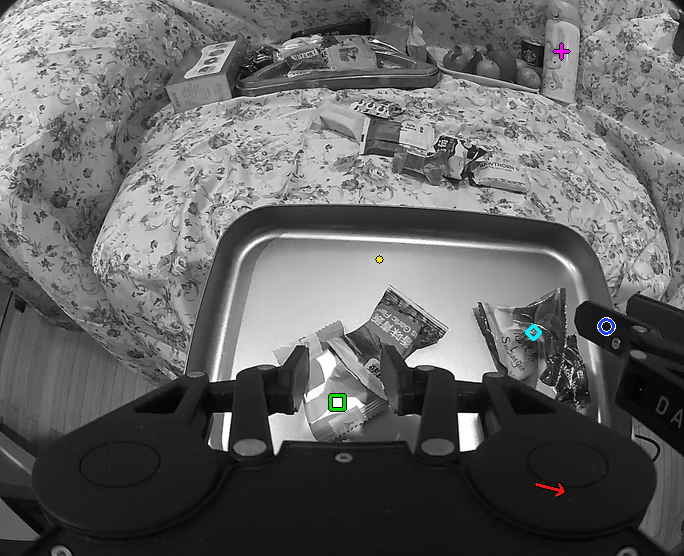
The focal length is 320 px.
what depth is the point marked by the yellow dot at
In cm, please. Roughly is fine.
The camera is 25cm from the point marked by the yellow dot.
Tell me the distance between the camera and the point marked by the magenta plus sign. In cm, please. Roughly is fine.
32cm or so.
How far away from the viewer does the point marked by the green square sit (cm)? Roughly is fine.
The depth is 19cm.
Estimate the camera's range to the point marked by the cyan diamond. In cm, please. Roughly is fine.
I'd estimate 18cm.
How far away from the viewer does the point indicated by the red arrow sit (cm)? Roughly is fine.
About 4cm from the camera.
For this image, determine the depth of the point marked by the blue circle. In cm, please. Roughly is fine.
Depth: 11cm.
